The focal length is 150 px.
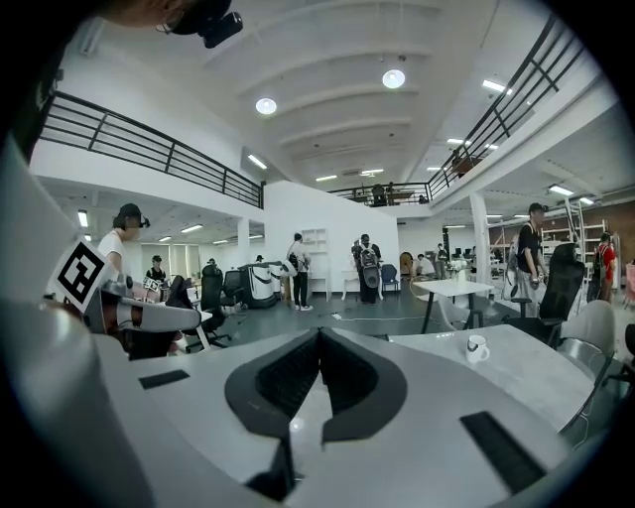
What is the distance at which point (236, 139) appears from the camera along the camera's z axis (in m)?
3.497

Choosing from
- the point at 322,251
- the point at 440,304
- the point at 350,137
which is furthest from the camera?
the point at 350,137

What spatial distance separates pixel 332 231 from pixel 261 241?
376.2 cm

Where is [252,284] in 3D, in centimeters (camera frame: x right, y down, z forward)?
(-154.1, 68.0, 322.2)

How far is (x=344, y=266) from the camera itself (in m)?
3.987

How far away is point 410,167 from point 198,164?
8279mm

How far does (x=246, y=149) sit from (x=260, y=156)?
0.556 meters

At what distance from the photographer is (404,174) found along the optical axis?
691.0 centimetres

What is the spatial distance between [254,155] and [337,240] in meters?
4.382

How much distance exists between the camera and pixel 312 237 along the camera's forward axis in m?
4.083

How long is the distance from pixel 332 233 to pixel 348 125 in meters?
4.578

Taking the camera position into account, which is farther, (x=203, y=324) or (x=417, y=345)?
(x=203, y=324)

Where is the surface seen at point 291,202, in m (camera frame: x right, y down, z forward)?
(-0.849, -1.540, 4.266)

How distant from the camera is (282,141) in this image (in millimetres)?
5356

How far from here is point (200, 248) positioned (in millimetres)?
6099

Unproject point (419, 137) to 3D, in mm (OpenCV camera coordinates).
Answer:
(3918, -4629, 4343)

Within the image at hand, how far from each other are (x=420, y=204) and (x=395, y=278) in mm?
3290

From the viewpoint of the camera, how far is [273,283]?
3.767m

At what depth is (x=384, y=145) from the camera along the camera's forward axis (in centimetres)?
562.0

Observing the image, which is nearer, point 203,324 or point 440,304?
point 440,304

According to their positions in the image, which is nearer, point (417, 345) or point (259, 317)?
point (417, 345)

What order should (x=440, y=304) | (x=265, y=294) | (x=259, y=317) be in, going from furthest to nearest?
(x=265, y=294), (x=259, y=317), (x=440, y=304)

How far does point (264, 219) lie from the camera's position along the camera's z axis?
450.6 cm
